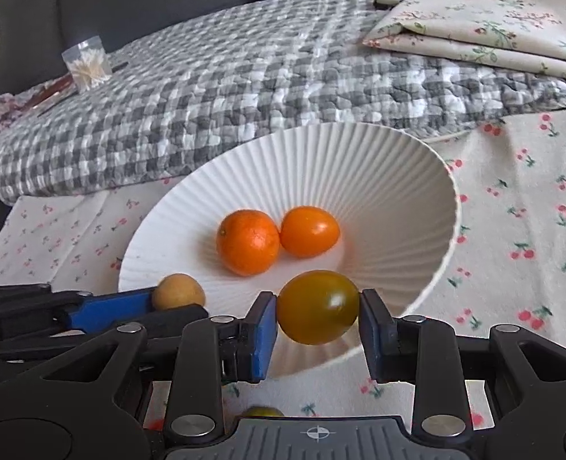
The distance between the lens and the spot at pixel [103, 27] is 92 centimeters.
Measured from the camera, the farther of the spot at pixel [426, 200] and the spot at pixel [6, 52] is the spot at pixel [6, 52].
Weighing the spot at pixel [508, 77] against the spot at pixel [538, 231] for camera distance, the nearer is the spot at pixel [538, 231].
From the viewpoint of this photo, the spot at pixel [420, 290] is 18 centimeters away.
From the viewpoint of this photo, the spot at pixel [330, 70] is 38 centimeters away.
